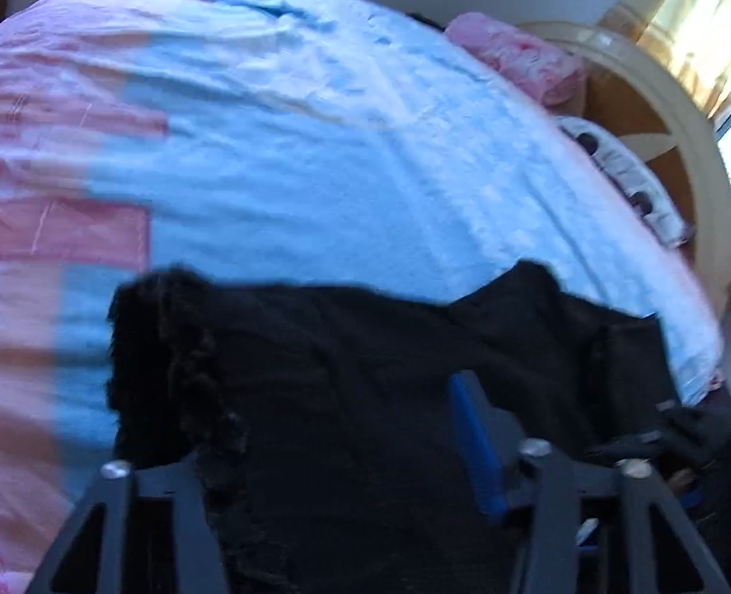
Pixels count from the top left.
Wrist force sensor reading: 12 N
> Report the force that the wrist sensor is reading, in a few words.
12 N
> Give me the depth of the spot at pixel 364,386.
6.7 in
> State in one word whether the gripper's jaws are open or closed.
Open
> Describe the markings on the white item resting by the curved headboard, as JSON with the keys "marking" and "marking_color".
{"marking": "dark spots", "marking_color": "black"}
> Which sits closer to the camera, the point at 612,177 or the bed at pixel 282,134, in this frame?
the bed at pixel 282,134
> What distance is there between the pink pillow at pixel 522,58 and the bed at pixel 282,134?
50.7 in
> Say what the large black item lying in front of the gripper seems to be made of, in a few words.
Soft fabric with fuzzy trim
